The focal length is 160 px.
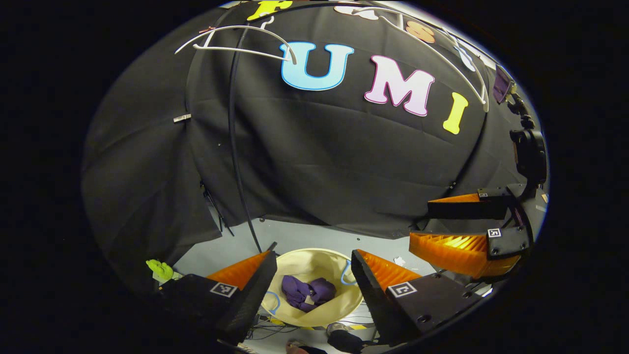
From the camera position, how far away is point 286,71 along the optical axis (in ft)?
1.629

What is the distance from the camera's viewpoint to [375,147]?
684 mm

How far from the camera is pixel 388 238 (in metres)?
1.060

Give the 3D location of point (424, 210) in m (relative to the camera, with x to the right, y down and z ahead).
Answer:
(0.781, 0.250, 0.894)

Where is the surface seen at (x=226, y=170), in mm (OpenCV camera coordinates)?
(-523, -59, 840)

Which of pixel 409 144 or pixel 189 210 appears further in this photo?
pixel 189 210

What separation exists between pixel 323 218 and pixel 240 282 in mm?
1005

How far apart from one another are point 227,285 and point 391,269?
0.121 meters

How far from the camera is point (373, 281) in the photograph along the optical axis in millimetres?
80

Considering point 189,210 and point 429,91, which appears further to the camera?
point 189,210

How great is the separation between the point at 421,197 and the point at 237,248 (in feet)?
4.682

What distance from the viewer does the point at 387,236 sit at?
1.069 m

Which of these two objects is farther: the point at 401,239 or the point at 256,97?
the point at 401,239

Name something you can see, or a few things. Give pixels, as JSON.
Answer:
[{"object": "cream hamper", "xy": [314, 265]}]

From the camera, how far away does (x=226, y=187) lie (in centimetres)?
92.2

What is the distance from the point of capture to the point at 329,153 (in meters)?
0.734

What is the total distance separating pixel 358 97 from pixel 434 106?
391 millimetres

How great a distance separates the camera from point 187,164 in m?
0.702
